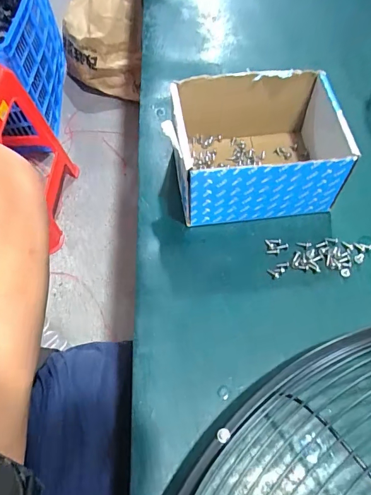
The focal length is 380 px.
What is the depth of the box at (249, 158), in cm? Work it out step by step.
Edge pixels: (173, 148), (359, 149)
Real size ≈ 16.1 cm
Size in the image = √((359 − 173)² + (149 − 148)²) = 186 px
Distance from the camera = focal length × real size / size in the image = 380 × 16.1 / 186 = 32.9 cm
